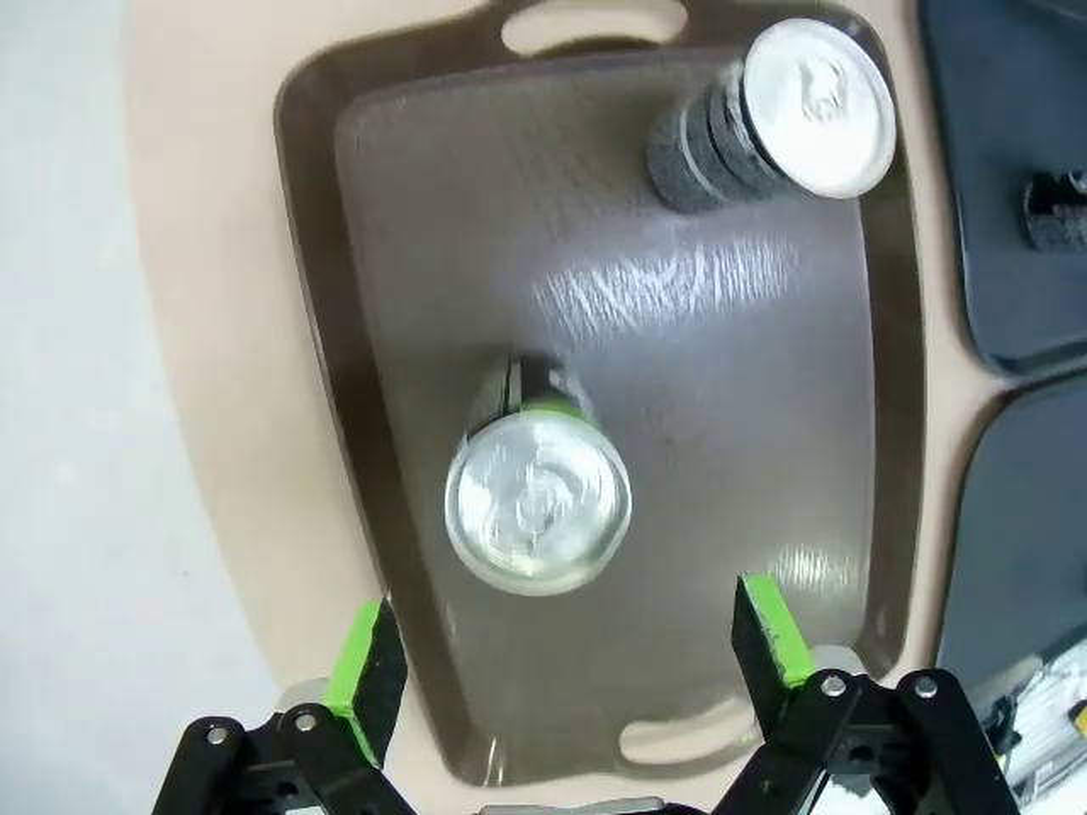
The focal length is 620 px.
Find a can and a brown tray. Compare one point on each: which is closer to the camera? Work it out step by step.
Can: pixel (537, 484), depth ≈ 16.9 cm
Brown tray: pixel (741, 343), depth ≈ 28.6 cm
Compare the depths: 16.9 < 28.6
Closer: can
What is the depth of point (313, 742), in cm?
8.6
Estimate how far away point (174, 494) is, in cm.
28.1
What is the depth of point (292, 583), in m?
0.30
